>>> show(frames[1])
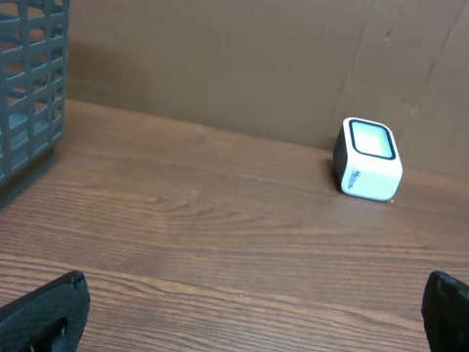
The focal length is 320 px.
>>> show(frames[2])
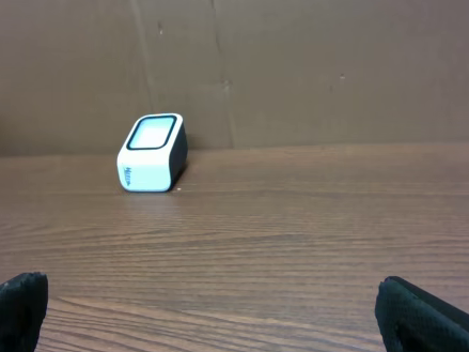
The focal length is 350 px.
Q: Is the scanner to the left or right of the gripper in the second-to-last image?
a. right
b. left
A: a.
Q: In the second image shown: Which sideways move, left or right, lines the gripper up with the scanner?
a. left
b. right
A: a.
